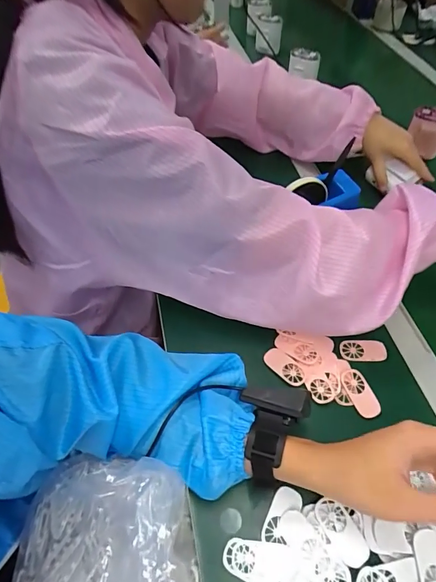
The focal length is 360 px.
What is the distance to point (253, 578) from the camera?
33.6cm

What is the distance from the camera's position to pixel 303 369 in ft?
1.48

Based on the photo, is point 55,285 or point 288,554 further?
point 55,285

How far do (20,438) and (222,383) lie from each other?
0.20 meters

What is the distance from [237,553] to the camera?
0.35m

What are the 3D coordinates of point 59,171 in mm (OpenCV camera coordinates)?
(-170, -128, 390)

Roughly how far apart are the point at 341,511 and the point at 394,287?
242 mm

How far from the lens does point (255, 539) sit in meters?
0.35

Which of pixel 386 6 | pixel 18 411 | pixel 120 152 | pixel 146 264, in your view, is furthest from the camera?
pixel 386 6

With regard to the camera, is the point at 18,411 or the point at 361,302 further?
the point at 361,302

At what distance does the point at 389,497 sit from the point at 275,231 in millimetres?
258

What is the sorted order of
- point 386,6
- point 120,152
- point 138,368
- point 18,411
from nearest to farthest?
point 18,411, point 120,152, point 138,368, point 386,6

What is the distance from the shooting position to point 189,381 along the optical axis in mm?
381

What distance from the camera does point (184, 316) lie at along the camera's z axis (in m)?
0.50

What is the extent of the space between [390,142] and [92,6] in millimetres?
475

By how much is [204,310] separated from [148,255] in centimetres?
10.5

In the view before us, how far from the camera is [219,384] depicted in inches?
15.99

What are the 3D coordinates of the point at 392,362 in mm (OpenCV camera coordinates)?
(222, 91, 459)

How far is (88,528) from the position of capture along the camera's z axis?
0.35 metres

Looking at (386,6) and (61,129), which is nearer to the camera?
(61,129)

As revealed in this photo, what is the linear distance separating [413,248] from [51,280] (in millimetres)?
467

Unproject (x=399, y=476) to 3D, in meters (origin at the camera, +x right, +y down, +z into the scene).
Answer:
(0.143, 0.147, 0.285)

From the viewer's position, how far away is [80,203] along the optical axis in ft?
1.34
